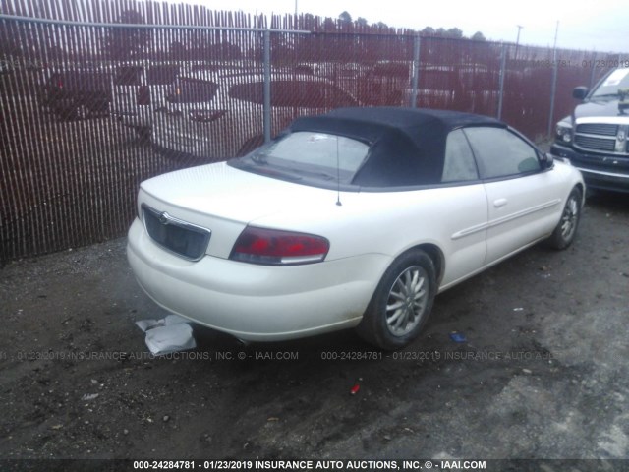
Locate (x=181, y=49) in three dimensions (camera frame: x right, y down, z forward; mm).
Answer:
(-1441, -2015, 5918)

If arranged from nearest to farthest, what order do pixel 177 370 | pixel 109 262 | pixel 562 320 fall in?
pixel 177 370 → pixel 562 320 → pixel 109 262

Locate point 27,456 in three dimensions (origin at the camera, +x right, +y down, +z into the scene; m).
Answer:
(-1.43, 1.10, 2.72)

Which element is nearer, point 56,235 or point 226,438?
point 226,438

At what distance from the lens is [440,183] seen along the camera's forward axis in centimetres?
388

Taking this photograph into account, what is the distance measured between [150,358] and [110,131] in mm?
2876

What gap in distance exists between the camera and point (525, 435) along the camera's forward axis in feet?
9.51

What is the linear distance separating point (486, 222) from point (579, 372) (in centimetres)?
125

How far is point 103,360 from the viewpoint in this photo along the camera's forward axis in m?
3.59

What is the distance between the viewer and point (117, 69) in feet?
17.9

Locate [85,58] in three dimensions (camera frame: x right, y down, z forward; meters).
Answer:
(-2.20, -1.70, 5.26)

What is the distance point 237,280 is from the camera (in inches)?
115

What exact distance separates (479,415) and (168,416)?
1734mm

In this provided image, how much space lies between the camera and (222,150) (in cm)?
655

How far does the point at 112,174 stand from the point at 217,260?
3.17 m

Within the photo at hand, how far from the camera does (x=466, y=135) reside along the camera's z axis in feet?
14.1

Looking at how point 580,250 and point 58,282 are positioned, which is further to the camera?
point 580,250

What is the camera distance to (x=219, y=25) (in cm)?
619

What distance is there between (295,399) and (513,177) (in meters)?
2.66

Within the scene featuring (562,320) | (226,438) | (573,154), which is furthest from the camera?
(573,154)

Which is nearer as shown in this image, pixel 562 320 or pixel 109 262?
pixel 562 320

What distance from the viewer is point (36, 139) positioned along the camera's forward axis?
5.09 meters

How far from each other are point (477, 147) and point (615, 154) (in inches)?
150
